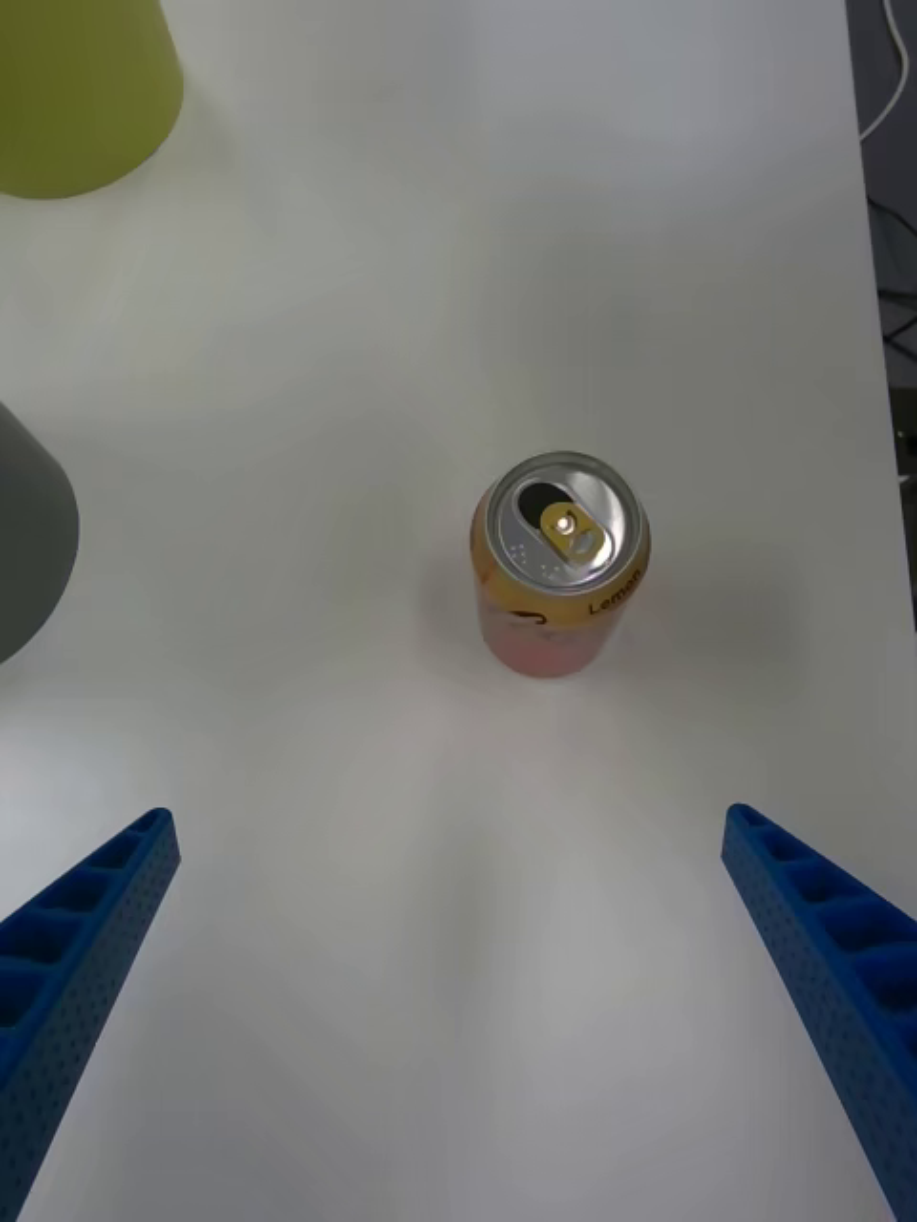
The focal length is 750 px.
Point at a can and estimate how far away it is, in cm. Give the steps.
Pixel: (553, 562)
Opposite edges: (473, 574), (648, 552)
Size in the image = √((648 - 473)² + (574 - 552)²) = 176 px
Actual size ≈ 6.2 cm
Depth = focal length · actual size / size in the image = 750 · 6.2 / 176 = 26.4 cm
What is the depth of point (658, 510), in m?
0.389
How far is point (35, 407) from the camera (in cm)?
43.4
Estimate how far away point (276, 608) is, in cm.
38.8
